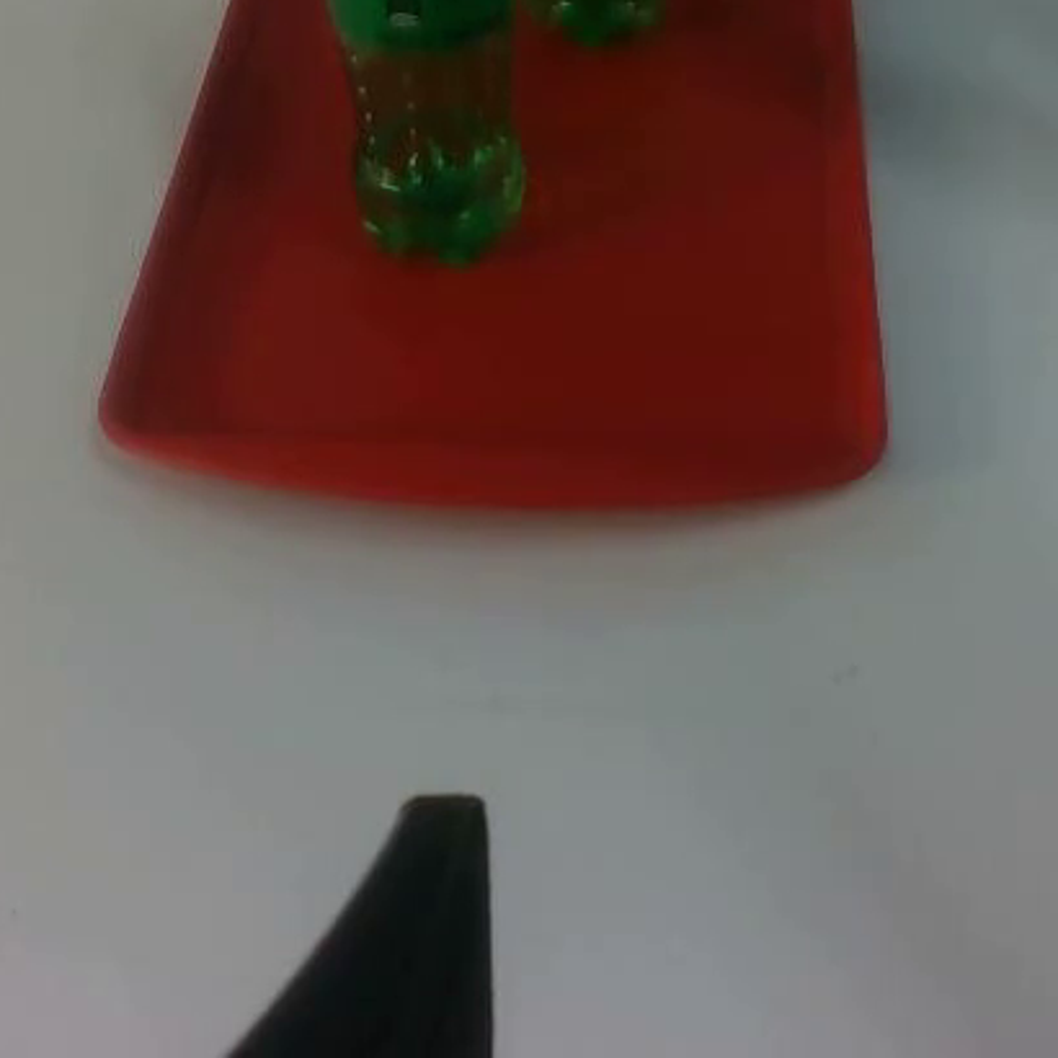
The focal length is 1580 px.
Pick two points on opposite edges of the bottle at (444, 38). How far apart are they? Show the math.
Real size ≈ 5.3 cm
Edges: (344, 42), (509, 36)
Size in pixels = √((509 - 344)² + (42 - 36)²) = 165 px
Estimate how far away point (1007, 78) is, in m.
0.643
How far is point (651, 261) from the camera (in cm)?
57.1
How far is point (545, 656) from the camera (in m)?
0.466
